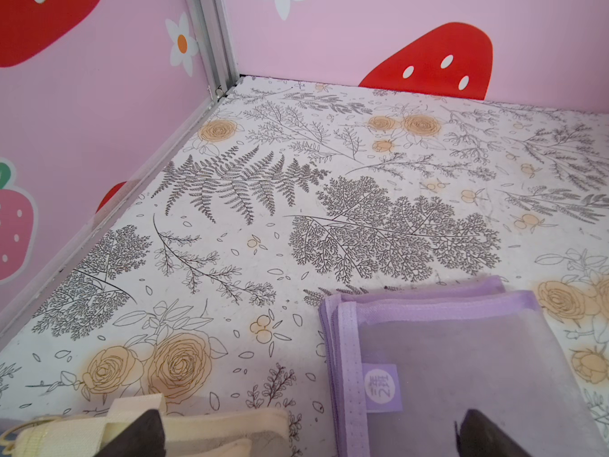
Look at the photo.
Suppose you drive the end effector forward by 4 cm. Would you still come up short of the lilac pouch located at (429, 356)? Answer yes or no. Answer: Yes
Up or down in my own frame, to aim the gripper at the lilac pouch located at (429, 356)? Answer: Down
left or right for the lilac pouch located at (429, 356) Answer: Right
